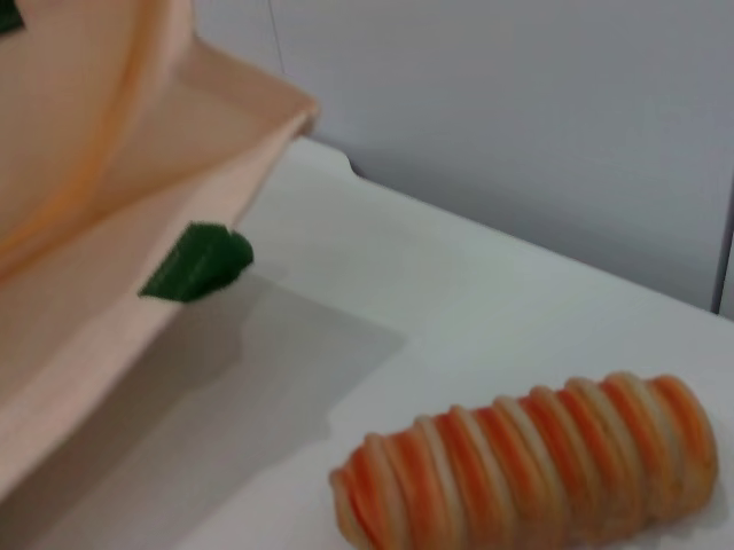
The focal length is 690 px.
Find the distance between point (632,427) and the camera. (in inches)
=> 11.0 in
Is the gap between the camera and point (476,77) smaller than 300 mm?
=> no
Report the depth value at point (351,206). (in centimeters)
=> 52.2 cm
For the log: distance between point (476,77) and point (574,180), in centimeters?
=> 9.1 cm
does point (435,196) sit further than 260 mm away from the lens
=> yes
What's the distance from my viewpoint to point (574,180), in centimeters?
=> 43.4 cm
